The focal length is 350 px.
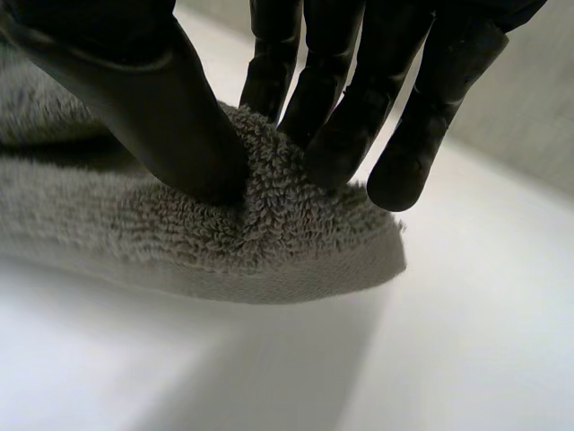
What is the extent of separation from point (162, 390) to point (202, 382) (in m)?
0.024

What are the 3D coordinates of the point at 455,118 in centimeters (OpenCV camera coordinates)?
(26.3, -14.4, 54.0)

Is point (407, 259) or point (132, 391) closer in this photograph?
point (132, 391)

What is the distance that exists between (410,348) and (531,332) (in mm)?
133

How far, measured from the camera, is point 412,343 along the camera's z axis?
28.2 cm

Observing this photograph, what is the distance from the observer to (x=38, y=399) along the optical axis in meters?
0.194

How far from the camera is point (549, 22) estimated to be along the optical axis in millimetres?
443

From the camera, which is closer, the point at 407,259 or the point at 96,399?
the point at 96,399

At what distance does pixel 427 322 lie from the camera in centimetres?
29.9

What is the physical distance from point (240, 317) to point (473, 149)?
46.6 centimetres

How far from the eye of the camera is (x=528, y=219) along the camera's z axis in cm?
44.9

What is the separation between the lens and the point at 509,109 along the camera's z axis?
500mm

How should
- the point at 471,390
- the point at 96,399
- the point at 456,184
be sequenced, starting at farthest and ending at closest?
the point at 456,184 → the point at 471,390 → the point at 96,399

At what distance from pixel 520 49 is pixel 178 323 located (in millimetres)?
537

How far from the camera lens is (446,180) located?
18.36 inches

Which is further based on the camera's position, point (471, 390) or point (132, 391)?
point (471, 390)

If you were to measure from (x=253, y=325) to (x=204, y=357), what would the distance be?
4.1cm

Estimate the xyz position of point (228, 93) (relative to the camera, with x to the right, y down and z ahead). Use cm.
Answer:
(-7.7, -16.4, 48.7)

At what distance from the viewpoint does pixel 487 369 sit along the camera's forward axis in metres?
0.283

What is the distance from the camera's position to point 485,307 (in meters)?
0.326

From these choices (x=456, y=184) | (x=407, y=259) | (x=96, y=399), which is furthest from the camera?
(x=456, y=184)

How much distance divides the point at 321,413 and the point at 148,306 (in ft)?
0.447

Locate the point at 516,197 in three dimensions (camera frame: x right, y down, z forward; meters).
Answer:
(0.318, -0.021, 0.480)
